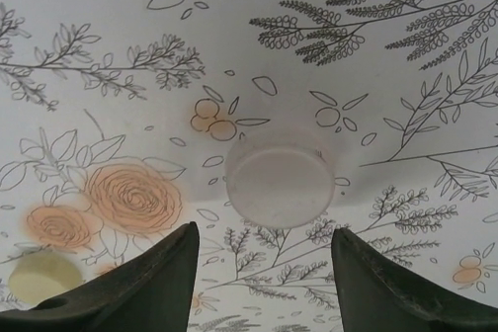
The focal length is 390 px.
### Does nudging the pale yellow cap at pixel (44, 276) on its left side, as the camera sees it, move it farther or closer, relative to the white cap at pixel (280, 183)?
(A) closer (B) farther
A

### Always grabbing the leftmost remaining item in view, which of the pale yellow cap at pixel (44, 276) or the white cap at pixel (280, 183) gets picked second?
(A) the pale yellow cap (B) the white cap
B

